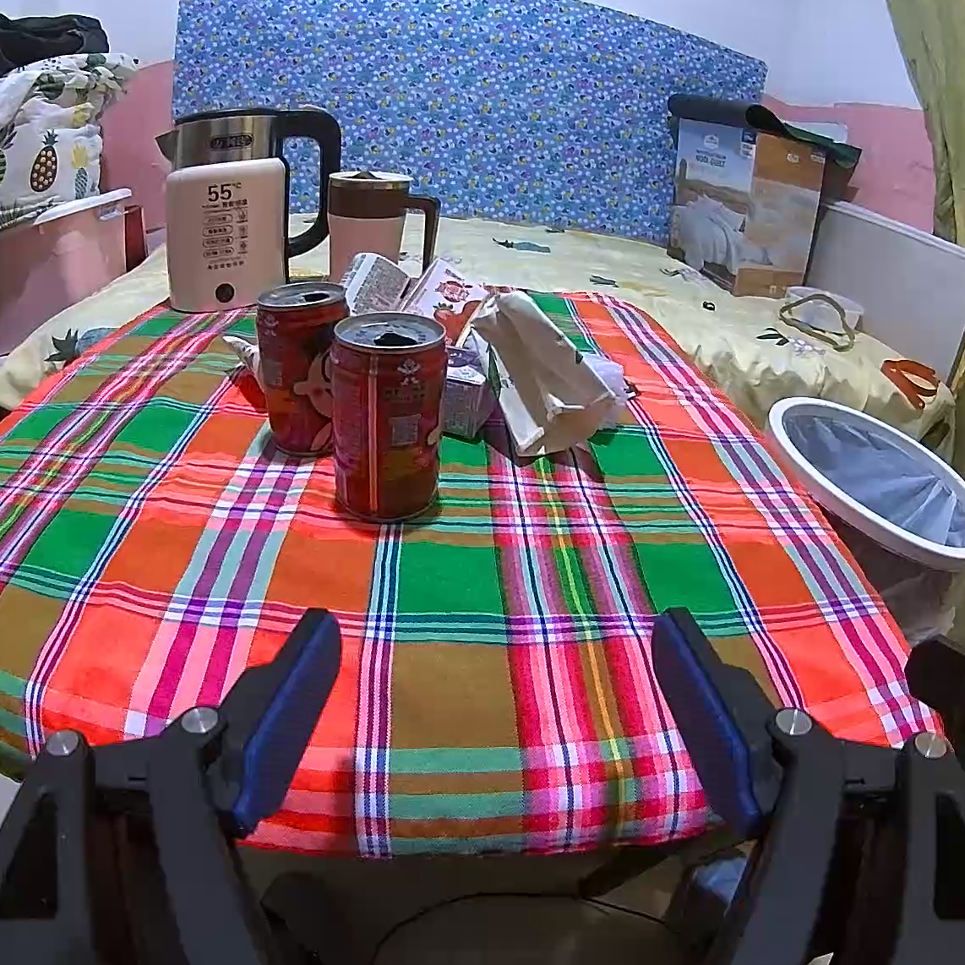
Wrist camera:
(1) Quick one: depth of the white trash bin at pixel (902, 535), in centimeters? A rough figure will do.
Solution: The white trash bin at pixel (902, 535) sits about 27 cm away.
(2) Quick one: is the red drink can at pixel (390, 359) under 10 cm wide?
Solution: Yes
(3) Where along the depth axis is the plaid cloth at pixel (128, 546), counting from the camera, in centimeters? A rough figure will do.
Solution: 20 cm.
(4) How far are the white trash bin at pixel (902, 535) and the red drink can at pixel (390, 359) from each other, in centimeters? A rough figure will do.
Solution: ~33 cm
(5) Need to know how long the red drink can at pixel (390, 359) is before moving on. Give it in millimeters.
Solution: around 94 mm
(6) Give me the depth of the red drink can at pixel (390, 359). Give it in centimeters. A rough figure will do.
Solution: The camera is 20 cm from the red drink can at pixel (390, 359).
